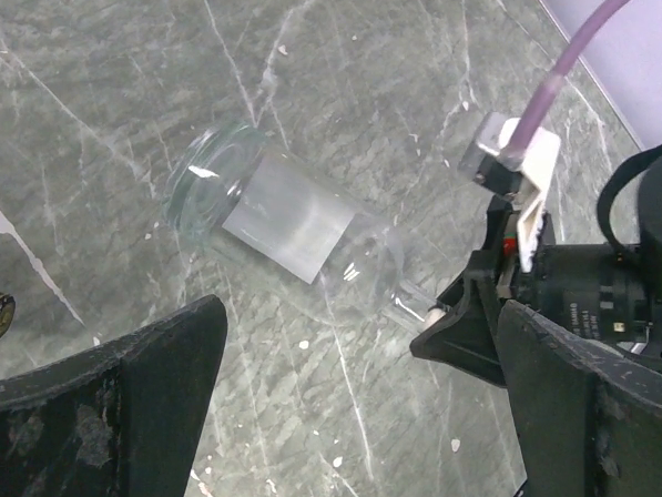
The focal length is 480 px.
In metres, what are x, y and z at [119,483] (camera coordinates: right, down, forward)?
(-0.037, 0.042, 0.088)

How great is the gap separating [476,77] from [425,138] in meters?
0.11

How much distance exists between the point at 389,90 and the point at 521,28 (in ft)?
0.70

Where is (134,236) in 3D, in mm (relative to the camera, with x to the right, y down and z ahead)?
(-145, -9, 374)

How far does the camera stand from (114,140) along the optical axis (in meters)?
0.39

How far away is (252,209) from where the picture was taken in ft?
1.32

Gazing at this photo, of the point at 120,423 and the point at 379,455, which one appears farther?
the point at 379,455

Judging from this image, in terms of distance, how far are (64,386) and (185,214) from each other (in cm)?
32.1

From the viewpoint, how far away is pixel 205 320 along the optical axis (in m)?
0.13

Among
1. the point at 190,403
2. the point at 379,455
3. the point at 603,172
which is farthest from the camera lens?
the point at 603,172

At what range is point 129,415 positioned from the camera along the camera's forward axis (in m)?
0.09

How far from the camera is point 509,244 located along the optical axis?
0.843 ft

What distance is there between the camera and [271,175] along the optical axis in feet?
1.36

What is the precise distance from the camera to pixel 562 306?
0.824 ft

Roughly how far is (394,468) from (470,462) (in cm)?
7.3

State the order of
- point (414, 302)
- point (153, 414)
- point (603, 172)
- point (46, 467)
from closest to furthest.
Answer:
point (46, 467), point (153, 414), point (414, 302), point (603, 172)

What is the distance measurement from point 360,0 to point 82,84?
273 mm

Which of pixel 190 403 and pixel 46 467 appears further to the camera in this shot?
pixel 190 403

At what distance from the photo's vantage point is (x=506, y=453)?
41.8 cm

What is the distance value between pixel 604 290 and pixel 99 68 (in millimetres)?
397

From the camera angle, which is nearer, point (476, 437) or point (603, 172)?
point (476, 437)

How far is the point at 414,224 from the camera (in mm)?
444

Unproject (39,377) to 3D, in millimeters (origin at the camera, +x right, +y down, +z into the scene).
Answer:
(-50, 22, 87)
